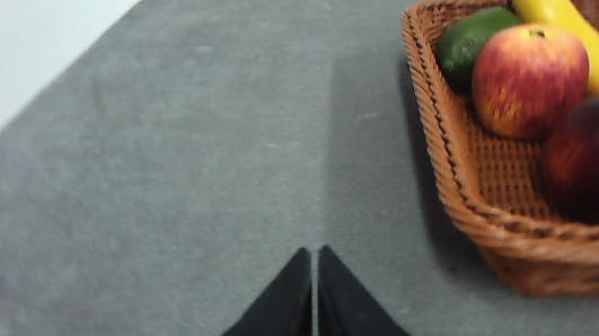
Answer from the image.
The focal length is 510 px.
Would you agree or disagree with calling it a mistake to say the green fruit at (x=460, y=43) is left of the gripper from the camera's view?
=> agree
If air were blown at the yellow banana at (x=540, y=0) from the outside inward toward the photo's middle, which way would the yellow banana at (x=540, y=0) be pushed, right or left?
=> left
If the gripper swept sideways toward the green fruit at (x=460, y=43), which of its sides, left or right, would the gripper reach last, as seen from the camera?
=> right
